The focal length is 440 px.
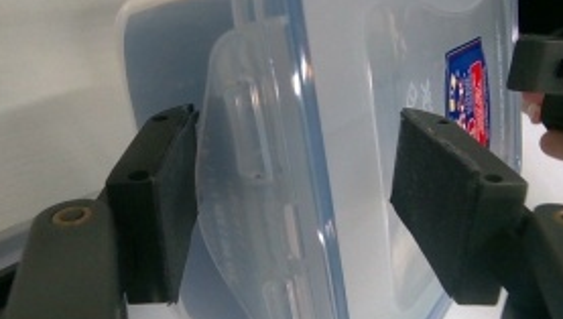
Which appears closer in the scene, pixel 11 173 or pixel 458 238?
pixel 458 238

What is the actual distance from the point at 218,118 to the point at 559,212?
0.069m

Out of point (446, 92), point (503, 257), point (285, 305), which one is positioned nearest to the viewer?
point (503, 257)

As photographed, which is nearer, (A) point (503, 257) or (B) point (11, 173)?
(A) point (503, 257)

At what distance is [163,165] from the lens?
0.270 ft

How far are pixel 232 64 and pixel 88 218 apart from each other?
1.70 inches

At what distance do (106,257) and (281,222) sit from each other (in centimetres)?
4.3

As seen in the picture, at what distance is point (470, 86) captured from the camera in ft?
0.695

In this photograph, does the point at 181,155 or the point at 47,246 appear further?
the point at 181,155

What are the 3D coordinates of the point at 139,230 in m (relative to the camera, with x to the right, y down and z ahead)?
(-0.025, 0.013, 0.078)

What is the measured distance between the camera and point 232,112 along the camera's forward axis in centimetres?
9.8

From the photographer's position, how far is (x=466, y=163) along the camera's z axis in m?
0.082

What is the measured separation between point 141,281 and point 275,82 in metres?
0.047

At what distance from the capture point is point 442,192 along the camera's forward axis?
89 mm

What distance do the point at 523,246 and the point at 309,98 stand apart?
47mm

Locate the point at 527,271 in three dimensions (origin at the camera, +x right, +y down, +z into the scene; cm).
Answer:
(4.0, 1.8, 7.2)

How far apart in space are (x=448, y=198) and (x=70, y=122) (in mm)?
116

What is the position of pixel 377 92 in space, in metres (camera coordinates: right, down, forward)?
(0.032, -0.023, 0.149)

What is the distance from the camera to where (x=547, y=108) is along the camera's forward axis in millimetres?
269

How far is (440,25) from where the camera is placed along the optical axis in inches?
7.22

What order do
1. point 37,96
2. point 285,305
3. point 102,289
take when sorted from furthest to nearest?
point 37,96, point 285,305, point 102,289

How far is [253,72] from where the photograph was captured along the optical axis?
0.092 metres

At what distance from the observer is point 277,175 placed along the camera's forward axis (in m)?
0.096
